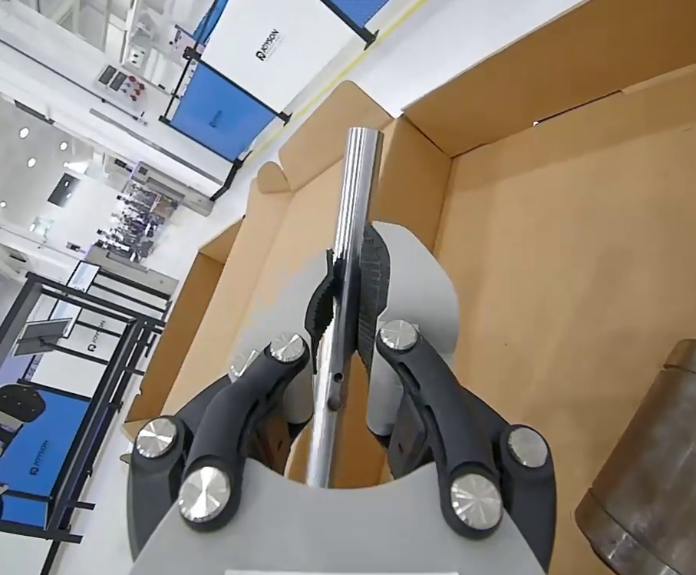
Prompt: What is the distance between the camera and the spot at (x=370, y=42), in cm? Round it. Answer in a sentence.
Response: The depth of the spot at (x=370, y=42) is 279 cm.

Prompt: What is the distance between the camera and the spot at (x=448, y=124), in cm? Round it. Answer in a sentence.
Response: The depth of the spot at (x=448, y=124) is 27 cm.

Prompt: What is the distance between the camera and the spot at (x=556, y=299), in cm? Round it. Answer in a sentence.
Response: The depth of the spot at (x=556, y=299) is 20 cm.

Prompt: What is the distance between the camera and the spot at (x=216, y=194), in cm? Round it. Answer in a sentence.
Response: The depth of the spot at (x=216, y=194) is 482 cm.

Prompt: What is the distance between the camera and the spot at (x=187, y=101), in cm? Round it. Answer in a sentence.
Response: The depth of the spot at (x=187, y=101) is 391 cm.

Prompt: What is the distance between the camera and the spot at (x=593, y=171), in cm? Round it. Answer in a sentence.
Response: The depth of the spot at (x=593, y=171) is 20 cm.

